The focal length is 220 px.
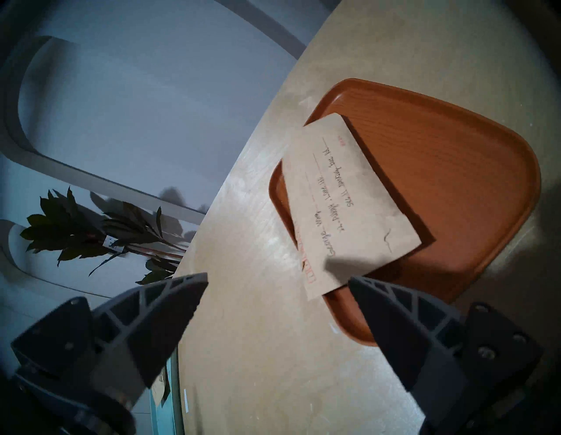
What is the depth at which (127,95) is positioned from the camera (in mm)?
1131

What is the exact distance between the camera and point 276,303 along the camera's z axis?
23.0 cm

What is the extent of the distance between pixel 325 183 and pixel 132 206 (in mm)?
1406

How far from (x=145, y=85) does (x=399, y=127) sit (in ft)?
4.940

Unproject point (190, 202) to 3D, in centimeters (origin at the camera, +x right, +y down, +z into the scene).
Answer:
(-69.6, -11.1, 167.8)

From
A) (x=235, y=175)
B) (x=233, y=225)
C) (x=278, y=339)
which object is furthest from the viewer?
(x=235, y=175)

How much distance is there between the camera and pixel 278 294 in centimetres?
23.0

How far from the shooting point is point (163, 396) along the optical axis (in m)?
0.397

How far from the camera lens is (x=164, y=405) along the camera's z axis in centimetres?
40.6

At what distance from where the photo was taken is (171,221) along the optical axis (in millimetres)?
1501

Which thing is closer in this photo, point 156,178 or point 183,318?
point 183,318

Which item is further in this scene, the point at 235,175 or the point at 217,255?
the point at 235,175

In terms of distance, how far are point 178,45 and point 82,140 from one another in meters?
0.880

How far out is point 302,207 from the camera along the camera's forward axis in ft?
0.689

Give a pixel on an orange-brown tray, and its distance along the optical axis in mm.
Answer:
(440,182), 131 mm

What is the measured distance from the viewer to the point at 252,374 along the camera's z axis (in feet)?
0.729

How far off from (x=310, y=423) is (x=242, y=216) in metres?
0.283

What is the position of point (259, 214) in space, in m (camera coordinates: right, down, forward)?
(-0.026, -0.002, 0.314)
